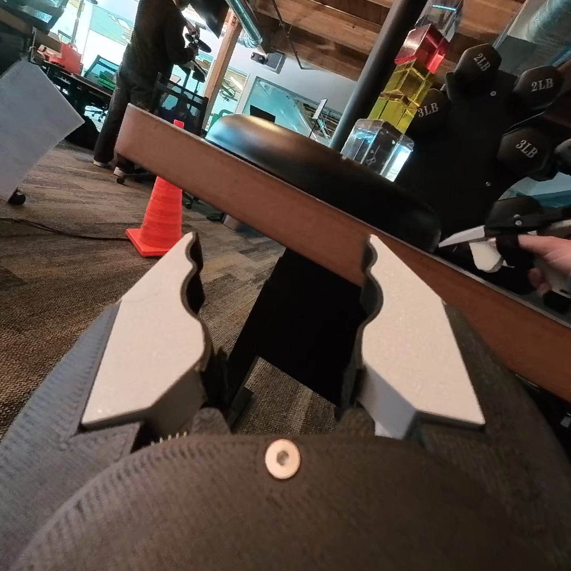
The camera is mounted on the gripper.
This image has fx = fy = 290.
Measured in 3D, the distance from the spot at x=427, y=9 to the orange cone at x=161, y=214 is 61 inches.
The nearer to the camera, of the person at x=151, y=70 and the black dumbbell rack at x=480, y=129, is the black dumbbell rack.
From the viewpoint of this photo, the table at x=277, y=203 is 6 inches away.
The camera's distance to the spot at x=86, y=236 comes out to 58 inches.
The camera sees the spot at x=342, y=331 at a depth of 8 inches.
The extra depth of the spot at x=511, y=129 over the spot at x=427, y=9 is 8 inches.
